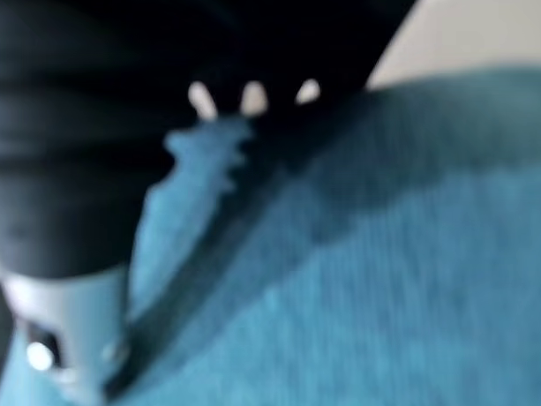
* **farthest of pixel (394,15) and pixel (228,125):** Pixel (228,125).
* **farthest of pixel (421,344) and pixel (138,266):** Pixel (138,266).
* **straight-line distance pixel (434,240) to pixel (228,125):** 7.8 cm.
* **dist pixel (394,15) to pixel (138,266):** 9.9 cm.
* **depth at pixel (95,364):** 6.6 cm.
